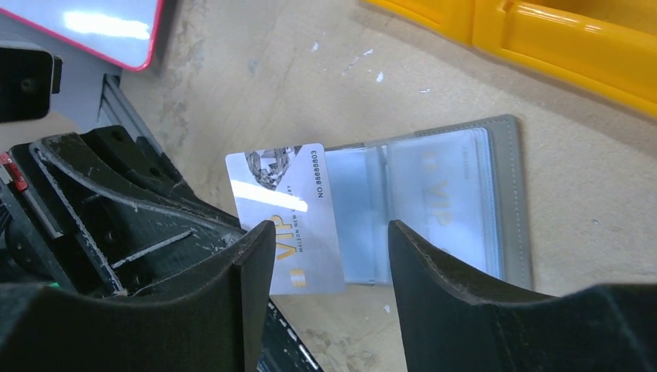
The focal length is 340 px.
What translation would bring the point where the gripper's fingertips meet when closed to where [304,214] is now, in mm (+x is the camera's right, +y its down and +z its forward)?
(-14, -3, 30)

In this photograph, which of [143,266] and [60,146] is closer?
[60,146]

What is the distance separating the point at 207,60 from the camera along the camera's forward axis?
38.1cm

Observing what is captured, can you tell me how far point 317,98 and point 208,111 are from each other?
0.17 meters

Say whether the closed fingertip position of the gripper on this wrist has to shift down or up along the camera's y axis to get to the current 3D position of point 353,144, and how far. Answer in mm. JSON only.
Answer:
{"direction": "up", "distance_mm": 50}

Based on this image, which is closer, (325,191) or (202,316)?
(202,316)

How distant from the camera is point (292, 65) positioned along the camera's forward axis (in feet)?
0.95

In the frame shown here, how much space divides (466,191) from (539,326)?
15.2cm

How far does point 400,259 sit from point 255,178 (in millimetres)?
93

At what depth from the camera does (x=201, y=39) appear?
38.6 cm

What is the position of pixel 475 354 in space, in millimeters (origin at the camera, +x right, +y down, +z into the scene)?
(25, 29, 60)

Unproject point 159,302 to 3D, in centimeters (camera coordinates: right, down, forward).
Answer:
(-2.9, 1.9, 5.6)

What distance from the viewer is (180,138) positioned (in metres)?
0.43

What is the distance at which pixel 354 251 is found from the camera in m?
0.24

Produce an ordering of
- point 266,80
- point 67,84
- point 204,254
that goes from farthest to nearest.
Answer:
point 67,84, point 266,80, point 204,254

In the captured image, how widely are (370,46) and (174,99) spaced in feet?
1.02

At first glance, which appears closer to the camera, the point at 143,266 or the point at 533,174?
the point at 533,174

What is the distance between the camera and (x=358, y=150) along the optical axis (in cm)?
23.5

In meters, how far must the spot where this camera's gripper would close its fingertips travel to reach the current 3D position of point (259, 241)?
0.04

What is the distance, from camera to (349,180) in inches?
9.48

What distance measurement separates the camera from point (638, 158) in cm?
14.9

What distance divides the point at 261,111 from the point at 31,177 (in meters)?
0.19

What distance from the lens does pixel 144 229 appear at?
19.1 centimetres

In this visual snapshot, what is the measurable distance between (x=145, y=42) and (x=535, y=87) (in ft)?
1.47

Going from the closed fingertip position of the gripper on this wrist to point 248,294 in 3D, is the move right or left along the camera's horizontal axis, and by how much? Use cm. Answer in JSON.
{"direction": "left", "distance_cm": 2.4}

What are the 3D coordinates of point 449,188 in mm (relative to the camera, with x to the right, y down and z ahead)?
(66, -2, 194)

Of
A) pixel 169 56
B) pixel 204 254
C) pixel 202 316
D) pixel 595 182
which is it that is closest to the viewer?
pixel 202 316
